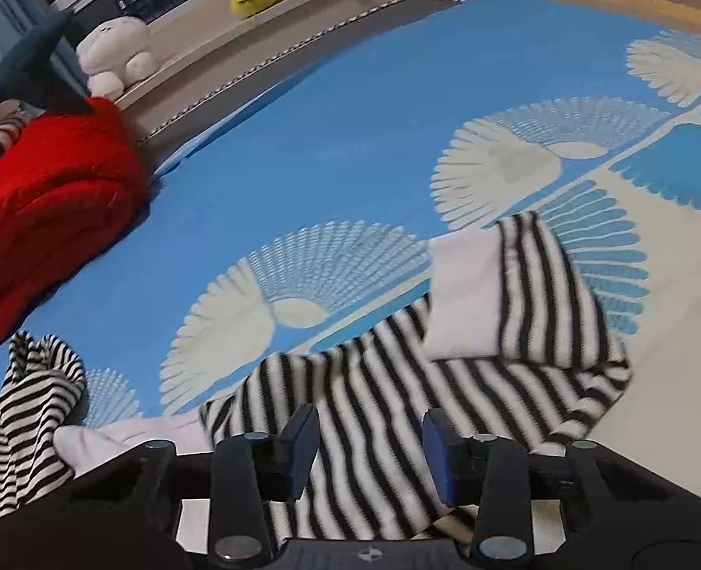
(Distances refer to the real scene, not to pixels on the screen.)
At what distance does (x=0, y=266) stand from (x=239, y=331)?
54.2 cm

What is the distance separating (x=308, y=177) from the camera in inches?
20.80

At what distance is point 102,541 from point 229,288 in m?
0.402

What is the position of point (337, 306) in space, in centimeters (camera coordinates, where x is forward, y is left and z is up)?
(35.9, 1.0, -1.7)

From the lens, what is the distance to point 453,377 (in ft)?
0.876

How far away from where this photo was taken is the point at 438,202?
39.7 centimetres

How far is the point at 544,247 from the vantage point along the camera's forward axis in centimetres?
28.5

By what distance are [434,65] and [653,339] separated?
538mm

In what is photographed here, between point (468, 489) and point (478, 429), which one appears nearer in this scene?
point (468, 489)

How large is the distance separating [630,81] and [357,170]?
1.116 feet

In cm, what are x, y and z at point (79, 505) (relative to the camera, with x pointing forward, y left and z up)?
(5.9, 4.6, -3.6)

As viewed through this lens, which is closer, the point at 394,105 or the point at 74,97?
the point at 394,105

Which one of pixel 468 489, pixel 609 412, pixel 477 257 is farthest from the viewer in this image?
pixel 477 257

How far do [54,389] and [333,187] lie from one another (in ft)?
1.239

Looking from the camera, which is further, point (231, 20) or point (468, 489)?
point (231, 20)

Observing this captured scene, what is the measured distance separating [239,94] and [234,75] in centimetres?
16.8

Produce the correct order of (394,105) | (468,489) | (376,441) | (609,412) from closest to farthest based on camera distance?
(468,489), (609,412), (376,441), (394,105)

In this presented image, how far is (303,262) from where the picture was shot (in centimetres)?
41.8

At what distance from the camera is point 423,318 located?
1.007 ft

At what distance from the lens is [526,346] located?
24.9 cm

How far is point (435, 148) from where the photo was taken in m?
0.462

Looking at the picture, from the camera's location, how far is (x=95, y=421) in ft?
1.280

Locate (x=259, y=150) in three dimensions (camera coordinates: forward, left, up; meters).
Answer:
(0.652, 0.138, 0.203)
